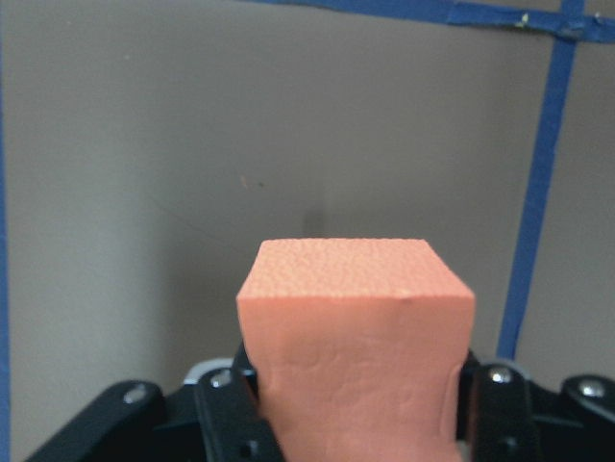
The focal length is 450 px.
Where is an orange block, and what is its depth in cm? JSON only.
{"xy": [357, 324], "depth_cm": 11.2}
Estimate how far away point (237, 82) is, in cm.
19.6
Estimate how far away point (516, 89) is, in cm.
19.4
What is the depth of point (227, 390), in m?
0.106
